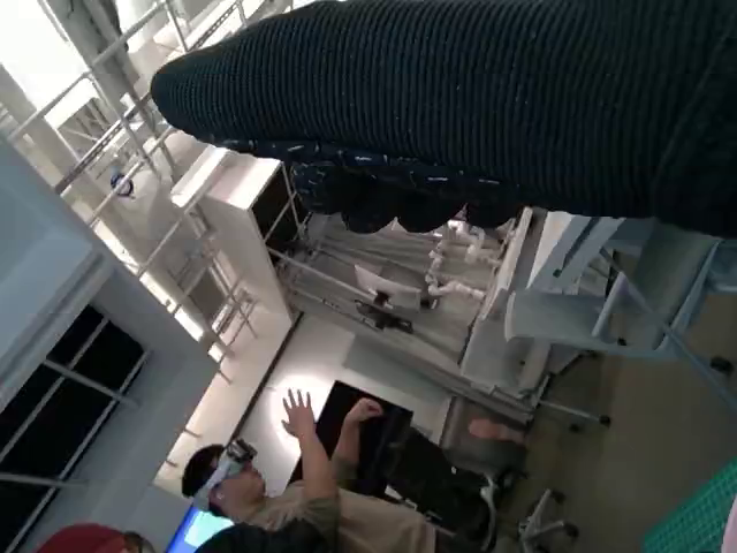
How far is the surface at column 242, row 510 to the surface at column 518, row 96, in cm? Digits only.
143

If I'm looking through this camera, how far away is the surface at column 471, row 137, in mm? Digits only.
69

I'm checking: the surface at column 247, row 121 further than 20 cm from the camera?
Nope.

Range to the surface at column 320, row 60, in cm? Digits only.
8

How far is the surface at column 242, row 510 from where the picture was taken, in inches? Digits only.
50

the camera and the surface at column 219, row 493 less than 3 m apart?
Yep.

